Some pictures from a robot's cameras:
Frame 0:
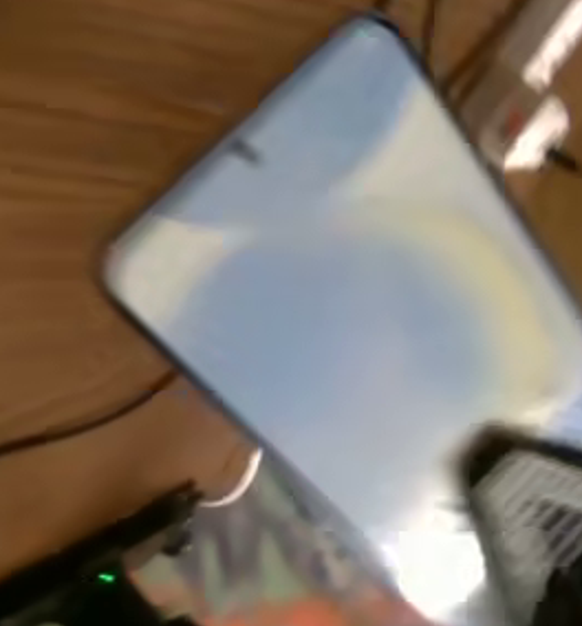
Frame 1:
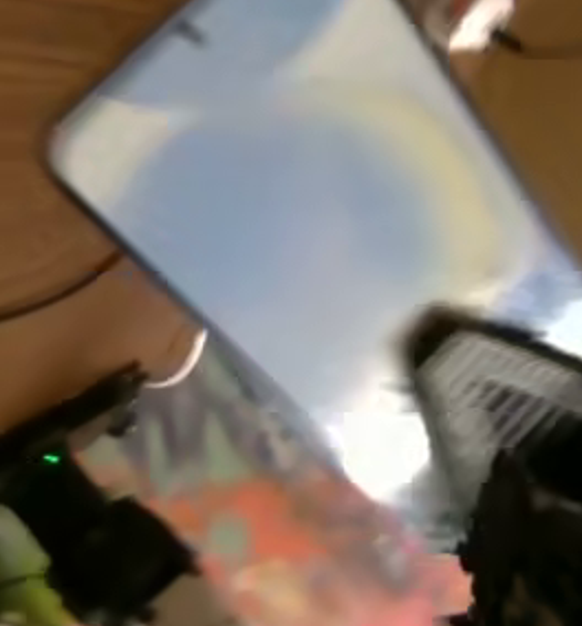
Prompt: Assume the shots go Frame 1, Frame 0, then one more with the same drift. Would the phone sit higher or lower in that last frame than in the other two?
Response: lower

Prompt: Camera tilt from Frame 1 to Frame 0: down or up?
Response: up

